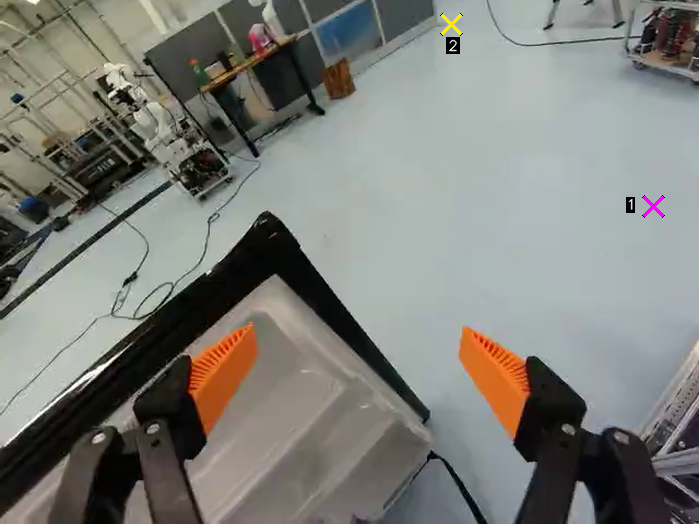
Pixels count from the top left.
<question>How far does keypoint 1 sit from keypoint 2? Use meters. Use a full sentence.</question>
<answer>The vector from keypoint 2 to keypoint 1 has a length of 3.89 m.</answer>
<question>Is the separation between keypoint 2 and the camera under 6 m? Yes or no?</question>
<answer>Yes.</answer>
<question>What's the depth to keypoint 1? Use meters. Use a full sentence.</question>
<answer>Measured from the camera, keypoint 1 is 0.97 m away.</answer>
